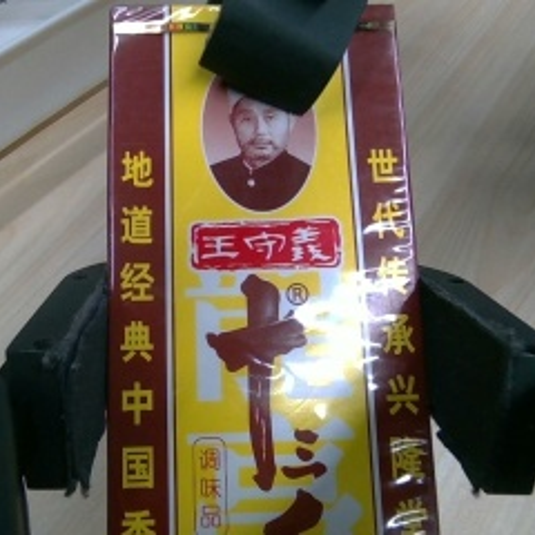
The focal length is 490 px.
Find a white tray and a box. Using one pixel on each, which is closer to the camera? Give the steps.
White tray: at (23, 47), depth ≈ 17.6 cm
Box: at (268, 440), depth ≈ 7.5 cm
Depths: 7.5 < 17.6
Closer to the camera: box
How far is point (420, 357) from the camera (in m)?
0.08
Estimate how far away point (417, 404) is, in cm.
7.8
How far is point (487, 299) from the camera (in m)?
0.08
